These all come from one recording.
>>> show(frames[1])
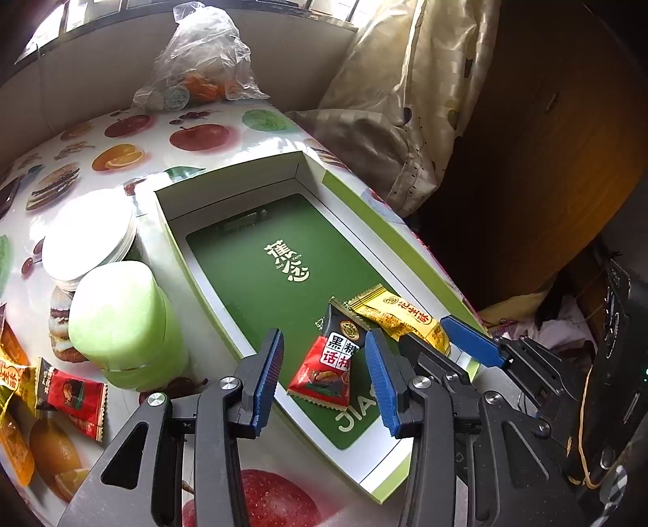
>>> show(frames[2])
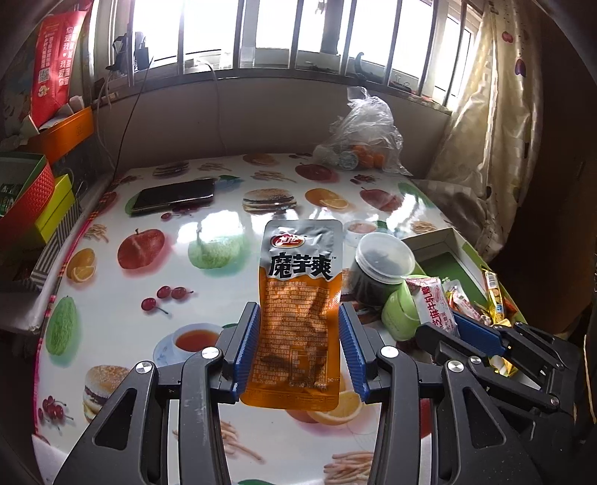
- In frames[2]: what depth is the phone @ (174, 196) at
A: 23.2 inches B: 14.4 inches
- B
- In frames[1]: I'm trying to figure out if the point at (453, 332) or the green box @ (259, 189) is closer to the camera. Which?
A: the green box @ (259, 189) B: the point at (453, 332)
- B
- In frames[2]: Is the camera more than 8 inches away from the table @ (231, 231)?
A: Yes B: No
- A
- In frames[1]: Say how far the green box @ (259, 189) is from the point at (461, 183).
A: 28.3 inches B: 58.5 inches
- A
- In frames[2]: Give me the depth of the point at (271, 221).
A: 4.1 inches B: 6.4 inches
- B
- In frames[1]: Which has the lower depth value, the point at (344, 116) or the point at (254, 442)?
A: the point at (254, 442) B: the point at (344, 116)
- A
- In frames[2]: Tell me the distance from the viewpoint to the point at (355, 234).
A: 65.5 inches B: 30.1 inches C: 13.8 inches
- C
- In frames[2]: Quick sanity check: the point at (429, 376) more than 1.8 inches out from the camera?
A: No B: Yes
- B
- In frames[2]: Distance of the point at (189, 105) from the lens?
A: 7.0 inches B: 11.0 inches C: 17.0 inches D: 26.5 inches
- C
